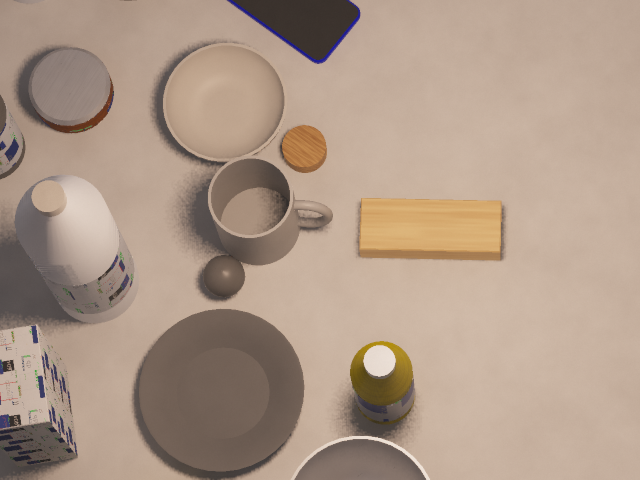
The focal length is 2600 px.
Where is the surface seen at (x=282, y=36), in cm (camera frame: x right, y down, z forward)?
(-3.9, -21.1, 270.0)

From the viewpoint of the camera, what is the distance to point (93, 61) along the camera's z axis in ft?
8.780

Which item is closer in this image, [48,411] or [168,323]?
[48,411]

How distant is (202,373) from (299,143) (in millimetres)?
256

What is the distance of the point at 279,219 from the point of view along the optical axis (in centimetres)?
265.2

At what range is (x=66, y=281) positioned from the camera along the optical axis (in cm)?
247.4

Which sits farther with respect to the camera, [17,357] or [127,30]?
[127,30]

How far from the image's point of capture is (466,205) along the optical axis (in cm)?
261.3

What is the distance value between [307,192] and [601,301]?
0.320 meters

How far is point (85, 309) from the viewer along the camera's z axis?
8.470ft

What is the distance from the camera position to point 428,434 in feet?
8.493

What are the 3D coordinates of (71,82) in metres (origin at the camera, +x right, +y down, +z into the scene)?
(-0.256, -0.162, 2.671)

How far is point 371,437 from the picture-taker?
99.55 inches

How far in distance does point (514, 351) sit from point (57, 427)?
0.468m

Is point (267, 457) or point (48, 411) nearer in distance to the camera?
point (48, 411)

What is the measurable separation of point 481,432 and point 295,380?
7.57 inches

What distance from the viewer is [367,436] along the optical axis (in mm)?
2529
